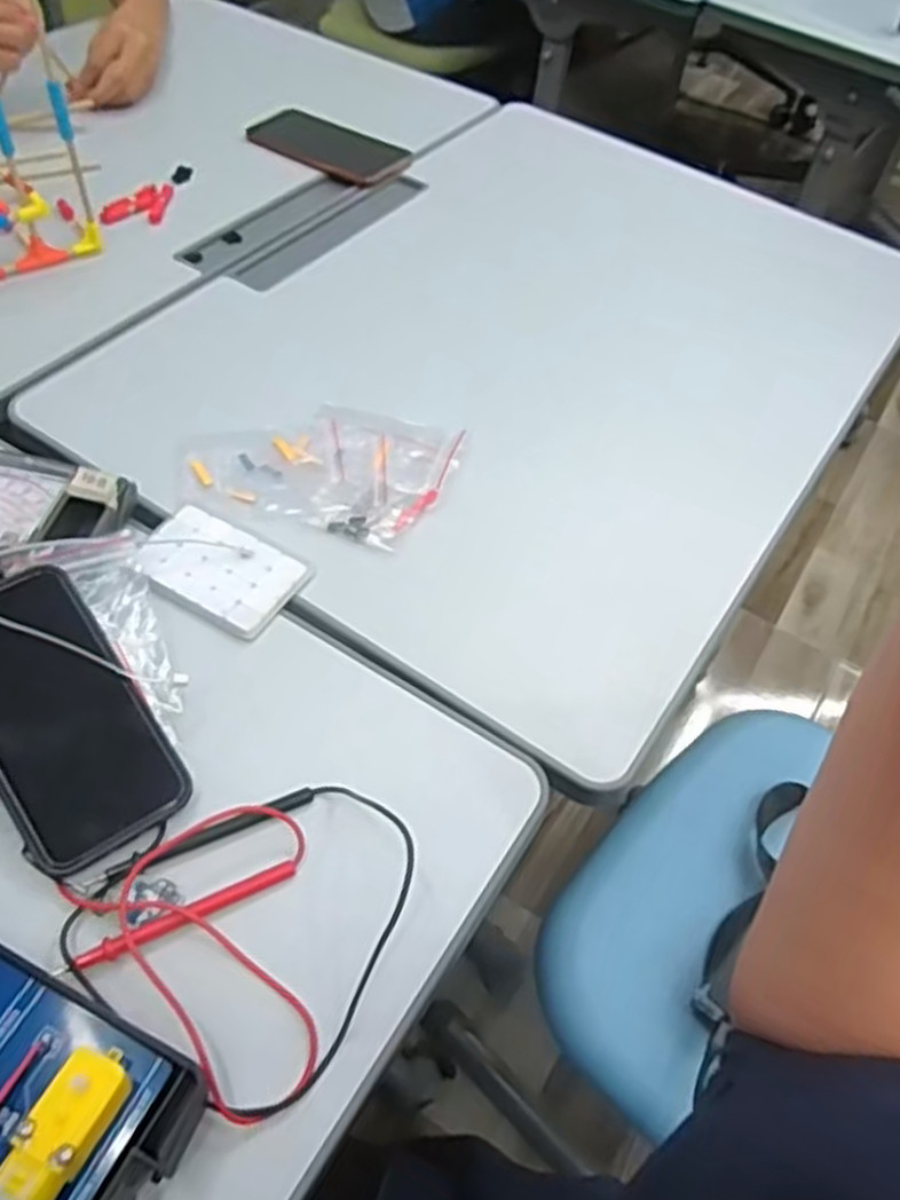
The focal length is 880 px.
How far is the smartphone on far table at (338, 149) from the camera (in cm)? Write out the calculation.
Edges: (258, 122), (398, 175)
True size: about 15.0 cm
Apparent size = sqrt((398 - 258)^2 + (175 - 122)^2) = 150 px
Depth = focal length * true size / apparent size = 880 * 15.0 / 150 = 88.0 cm
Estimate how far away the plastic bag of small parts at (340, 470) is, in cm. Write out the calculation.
Edges: (190, 445), (442, 494)
True size: about 17.7 cm
Apparent size = sqrt((442 - 190)^2 + (494 - 445)^2) = 257 px
Depth = focal length * true size / apparent size = 880 * 17.7 / 257 = 60.6 cm
